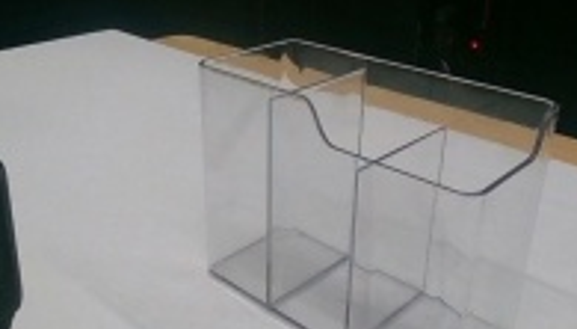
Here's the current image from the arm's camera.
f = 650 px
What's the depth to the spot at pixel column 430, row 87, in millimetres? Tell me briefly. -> The distance between the lens and the spot at pixel column 430, row 87 is 258mm.
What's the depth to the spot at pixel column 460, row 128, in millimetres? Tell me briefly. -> The distance between the lens and the spot at pixel column 460, row 128 is 254mm.
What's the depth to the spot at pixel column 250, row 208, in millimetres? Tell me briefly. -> The distance between the lens and the spot at pixel column 250, row 208 is 268mm.
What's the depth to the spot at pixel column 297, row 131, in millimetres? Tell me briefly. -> The distance between the lens and the spot at pixel column 297, row 131 is 232mm.
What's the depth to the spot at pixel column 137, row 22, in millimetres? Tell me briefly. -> The distance between the lens and the spot at pixel column 137, row 22 is 1391mm.
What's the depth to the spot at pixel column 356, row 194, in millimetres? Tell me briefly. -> The distance between the lens and the spot at pixel column 356, row 194 is 216mm.
